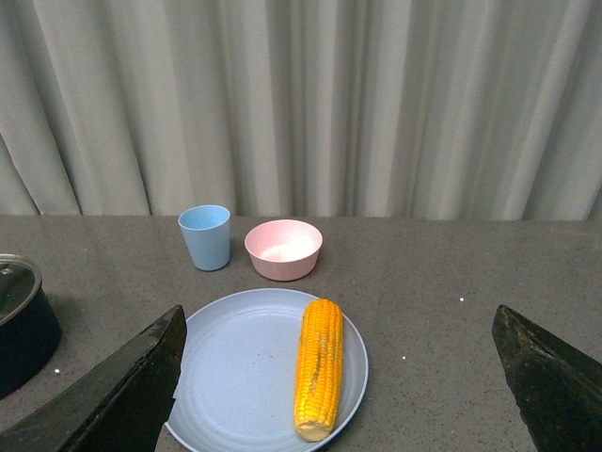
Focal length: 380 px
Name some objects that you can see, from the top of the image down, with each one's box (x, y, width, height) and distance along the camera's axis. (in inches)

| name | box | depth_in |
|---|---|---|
| gray curtain | [0, 0, 602, 220] | 26.3 |
| blue cup | [179, 205, 51, 66] | 21.4 |
| pink bowl | [245, 219, 78, 63] | 25.1 |
| black pot | [0, 254, 62, 144] | 16.1 |
| light blue plate | [166, 288, 203, 164] | 15.6 |
| yellow corn cob | [293, 299, 50, 143] | 14.6 |

